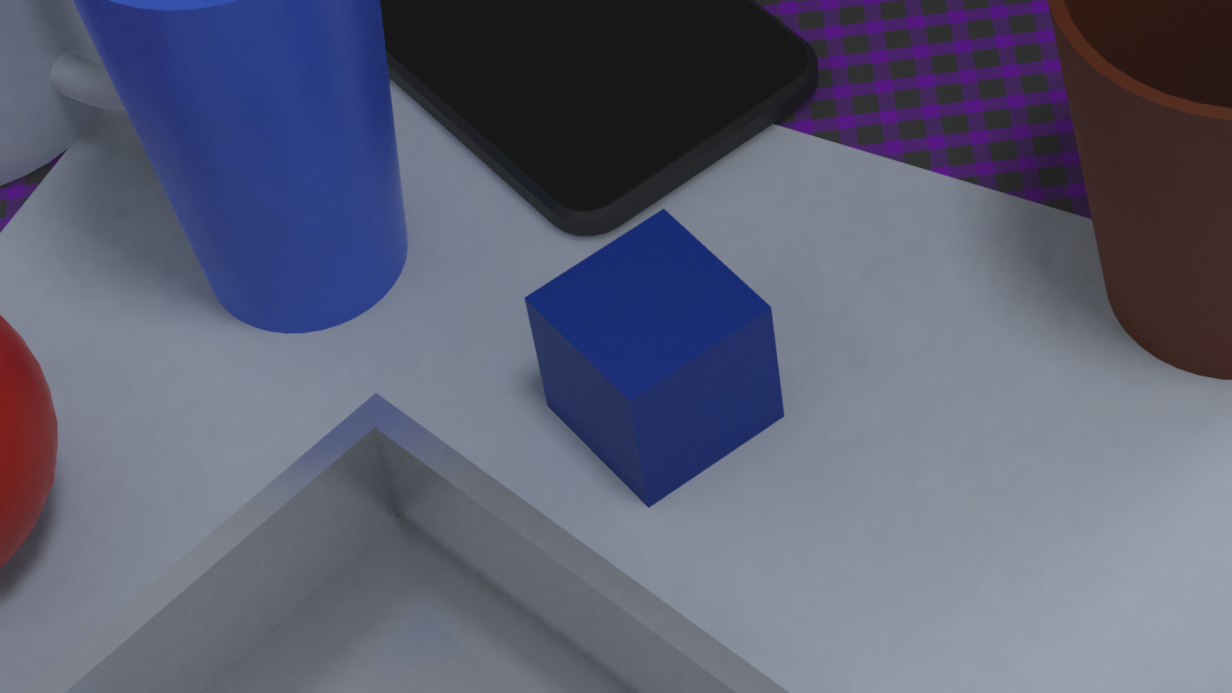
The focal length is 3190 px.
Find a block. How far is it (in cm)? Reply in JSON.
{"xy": [656, 356], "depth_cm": 64.6}
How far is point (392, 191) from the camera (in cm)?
69.7
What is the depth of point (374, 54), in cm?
66.2
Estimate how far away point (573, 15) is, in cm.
75.1
